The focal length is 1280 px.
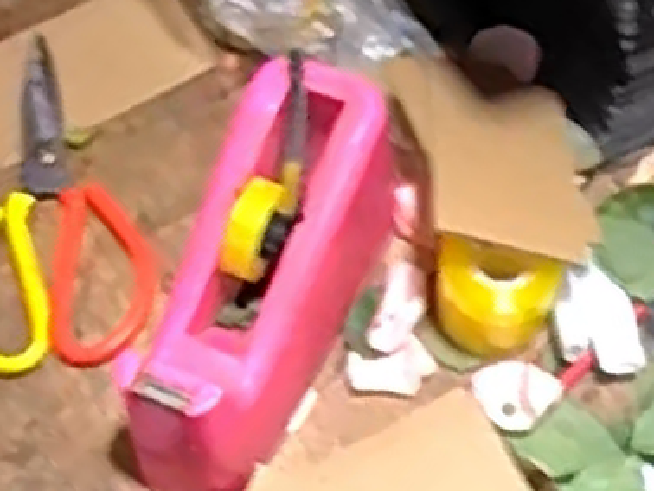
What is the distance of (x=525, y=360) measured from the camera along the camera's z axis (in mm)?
649

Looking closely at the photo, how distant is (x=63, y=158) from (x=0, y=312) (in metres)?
0.09

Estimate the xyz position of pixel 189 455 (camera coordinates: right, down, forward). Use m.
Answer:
(-0.064, 0.099, 0.600)

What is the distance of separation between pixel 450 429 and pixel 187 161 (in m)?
0.22

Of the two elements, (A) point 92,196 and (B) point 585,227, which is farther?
(A) point 92,196

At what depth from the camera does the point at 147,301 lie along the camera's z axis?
67.4 centimetres

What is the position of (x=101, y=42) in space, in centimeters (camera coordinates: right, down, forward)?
(-13.0, -11.7, 74.4)

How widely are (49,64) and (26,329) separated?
0.17 meters

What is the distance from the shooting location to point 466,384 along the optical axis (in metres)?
0.64

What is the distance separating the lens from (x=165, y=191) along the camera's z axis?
708 mm

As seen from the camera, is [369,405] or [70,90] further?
[70,90]

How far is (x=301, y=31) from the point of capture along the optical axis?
2.393ft

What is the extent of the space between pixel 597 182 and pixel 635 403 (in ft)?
0.42

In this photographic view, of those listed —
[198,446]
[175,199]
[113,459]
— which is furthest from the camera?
[175,199]

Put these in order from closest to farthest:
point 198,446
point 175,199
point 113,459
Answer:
point 198,446
point 113,459
point 175,199

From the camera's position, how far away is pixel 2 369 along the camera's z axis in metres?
0.65

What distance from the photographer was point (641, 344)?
2.086 ft

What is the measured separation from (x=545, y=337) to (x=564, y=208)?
0.07m

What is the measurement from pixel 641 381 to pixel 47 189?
331 mm

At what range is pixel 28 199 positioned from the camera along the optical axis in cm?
69.5

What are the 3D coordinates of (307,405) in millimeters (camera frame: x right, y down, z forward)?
(-10, 81, 644)

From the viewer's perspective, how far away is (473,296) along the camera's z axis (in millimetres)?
632
